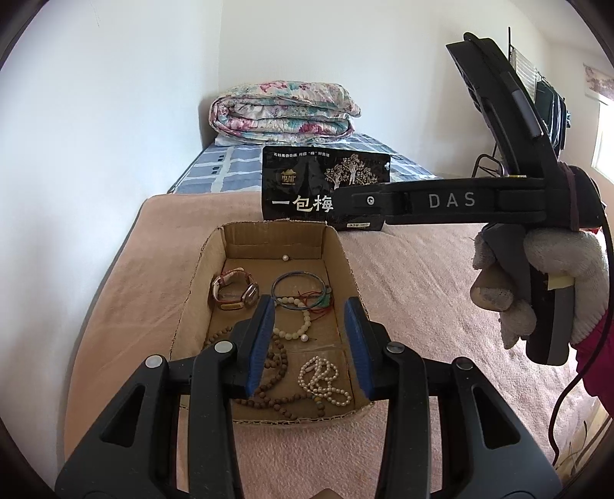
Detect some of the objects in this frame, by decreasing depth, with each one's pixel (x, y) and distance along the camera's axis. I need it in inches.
folded floral quilt: [277, 111]; 39.3 in
black snack bag: [298, 182]; 15.9 in
cardboard box: [267, 250]; 14.0 in
wristwatch: [250, 297]; 10.8 in
white pearl necklace: [301, 333]; 10.0 in
brown wooden bead necklace: [276, 355]; 8.8 in
white pearl necklace: [325, 370]; 8.2 in

